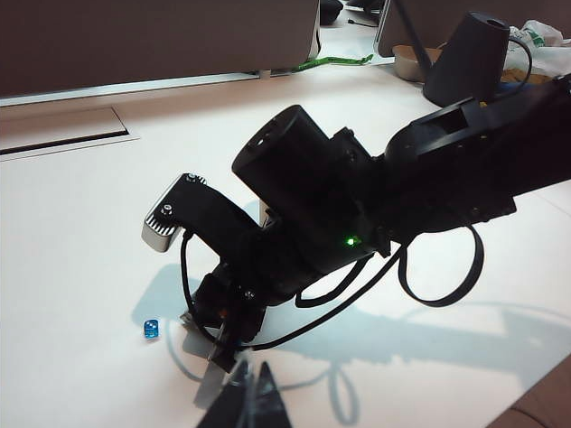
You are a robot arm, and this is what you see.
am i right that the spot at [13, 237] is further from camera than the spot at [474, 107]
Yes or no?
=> yes
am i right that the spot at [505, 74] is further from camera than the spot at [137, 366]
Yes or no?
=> yes
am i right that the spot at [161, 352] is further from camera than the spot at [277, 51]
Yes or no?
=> no
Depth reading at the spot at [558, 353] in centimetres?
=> Around 41.3 centimetres.
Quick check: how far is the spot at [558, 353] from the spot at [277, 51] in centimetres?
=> Best guess: 68.9 centimetres.
